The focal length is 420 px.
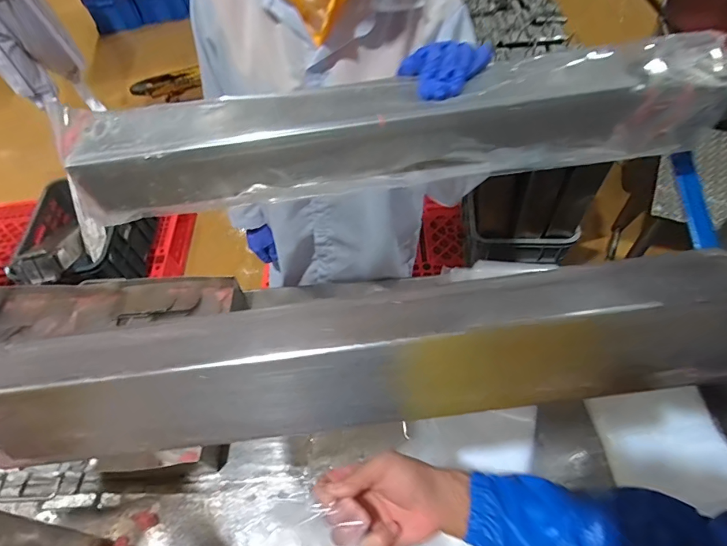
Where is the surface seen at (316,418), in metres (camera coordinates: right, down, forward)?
(-0.036, 0.112, 0.321)

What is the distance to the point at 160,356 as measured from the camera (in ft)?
1.070

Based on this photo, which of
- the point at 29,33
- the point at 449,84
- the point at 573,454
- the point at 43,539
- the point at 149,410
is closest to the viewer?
the point at 149,410

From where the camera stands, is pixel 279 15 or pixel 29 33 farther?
pixel 29 33

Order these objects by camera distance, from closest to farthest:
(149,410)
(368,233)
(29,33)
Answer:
(149,410) → (368,233) → (29,33)

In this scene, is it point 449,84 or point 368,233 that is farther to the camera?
point 368,233

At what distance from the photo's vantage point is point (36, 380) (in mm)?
309

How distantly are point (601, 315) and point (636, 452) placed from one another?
0.579m

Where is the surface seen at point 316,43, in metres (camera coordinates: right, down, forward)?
(-0.068, -0.335, 0.642)

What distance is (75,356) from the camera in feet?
1.101

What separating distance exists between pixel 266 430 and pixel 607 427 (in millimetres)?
648

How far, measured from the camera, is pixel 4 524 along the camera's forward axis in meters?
0.555

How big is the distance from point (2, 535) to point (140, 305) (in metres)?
0.478

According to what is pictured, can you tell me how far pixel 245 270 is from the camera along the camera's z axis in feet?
6.314

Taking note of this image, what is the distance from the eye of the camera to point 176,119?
1.542ft

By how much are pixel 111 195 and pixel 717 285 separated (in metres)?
0.576

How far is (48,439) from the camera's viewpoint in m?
0.324

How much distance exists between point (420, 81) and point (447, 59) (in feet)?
0.113

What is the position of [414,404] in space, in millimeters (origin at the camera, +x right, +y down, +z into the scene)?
(39, 100, 315)

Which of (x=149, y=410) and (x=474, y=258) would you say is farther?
(x=474, y=258)

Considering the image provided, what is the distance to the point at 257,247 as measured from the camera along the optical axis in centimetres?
105.2

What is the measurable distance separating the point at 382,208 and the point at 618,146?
42.5 cm

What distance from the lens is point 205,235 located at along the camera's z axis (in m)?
2.039
